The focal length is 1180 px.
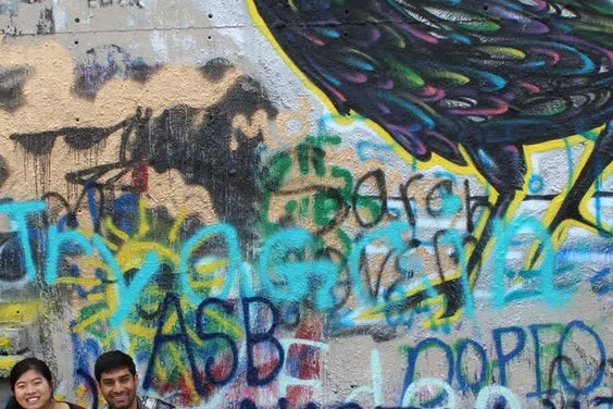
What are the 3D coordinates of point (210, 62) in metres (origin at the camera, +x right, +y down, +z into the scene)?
(-0.48, -0.70, 5.88)

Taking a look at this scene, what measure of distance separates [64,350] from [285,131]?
1559mm

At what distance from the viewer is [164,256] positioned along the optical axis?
19.1 feet

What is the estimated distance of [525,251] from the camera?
5.75m

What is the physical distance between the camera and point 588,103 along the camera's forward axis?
18.9 feet

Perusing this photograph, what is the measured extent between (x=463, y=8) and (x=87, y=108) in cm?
191

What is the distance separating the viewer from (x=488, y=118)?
19.0 feet

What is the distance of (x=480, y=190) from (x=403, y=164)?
0.39 meters

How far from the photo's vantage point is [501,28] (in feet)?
19.0

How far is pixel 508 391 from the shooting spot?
5726 millimetres

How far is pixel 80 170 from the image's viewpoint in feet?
19.3

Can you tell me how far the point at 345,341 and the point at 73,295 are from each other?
54.3 inches

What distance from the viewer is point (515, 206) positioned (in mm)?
5759

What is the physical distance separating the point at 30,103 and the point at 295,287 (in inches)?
63.7

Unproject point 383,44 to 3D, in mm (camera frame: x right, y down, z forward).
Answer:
(370, -773, 5839)

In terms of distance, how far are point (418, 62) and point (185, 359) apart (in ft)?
6.07

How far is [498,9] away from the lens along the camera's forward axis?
581 cm

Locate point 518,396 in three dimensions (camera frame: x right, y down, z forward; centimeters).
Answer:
(104, 94, 573)
